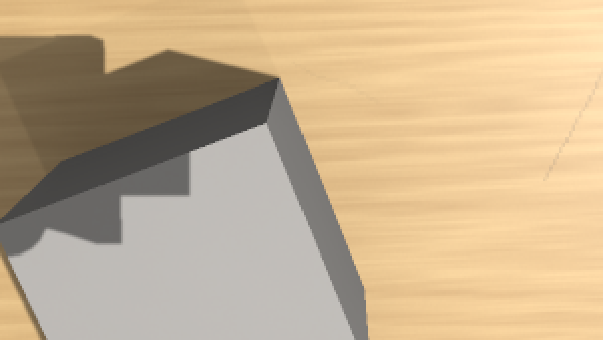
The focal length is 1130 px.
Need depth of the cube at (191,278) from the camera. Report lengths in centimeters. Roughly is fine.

Approximately 21 cm.

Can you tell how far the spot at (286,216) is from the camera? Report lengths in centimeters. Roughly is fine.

The spot at (286,216) sits about 21 cm away.

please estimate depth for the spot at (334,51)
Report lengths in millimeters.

Somewhere near 254 mm.

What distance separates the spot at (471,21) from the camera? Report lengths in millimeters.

251 mm, roughly.

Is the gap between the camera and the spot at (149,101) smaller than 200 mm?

No

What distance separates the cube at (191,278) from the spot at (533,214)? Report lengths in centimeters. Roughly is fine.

Best guess: 9 cm.

